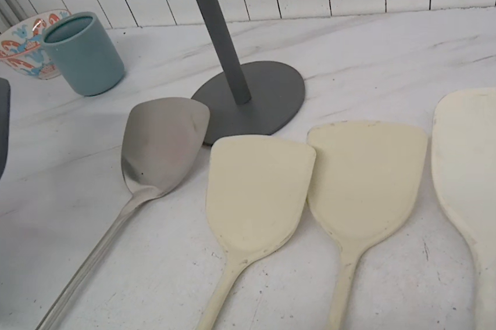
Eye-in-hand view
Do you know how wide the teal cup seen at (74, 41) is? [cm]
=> 7.2
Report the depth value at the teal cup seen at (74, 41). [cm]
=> 46.6
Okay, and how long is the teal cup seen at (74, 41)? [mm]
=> 103
